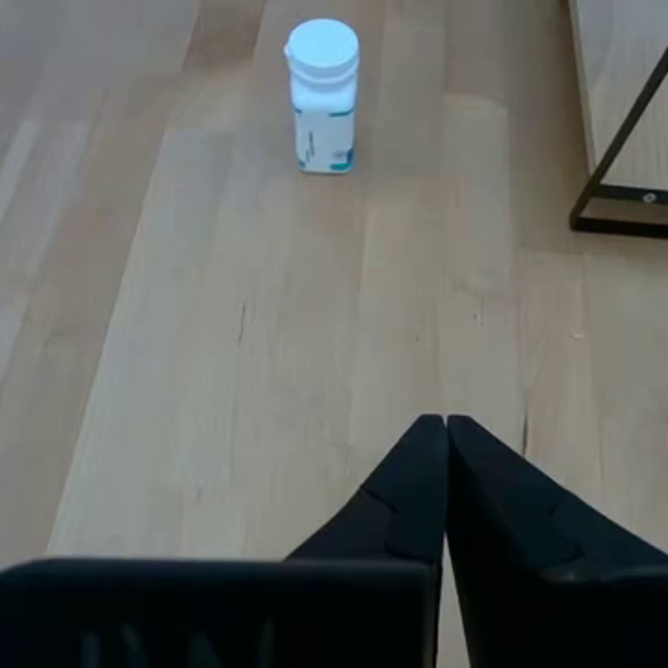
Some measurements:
Is nudging the white bottle located at (x=323, y=43) to the left in the camera frame the way to close the gap between it and the gripper?
no
In a left-right flipped copy of this image, is the white bottle located at (x=323, y=43) to the right or left of the gripper?
right
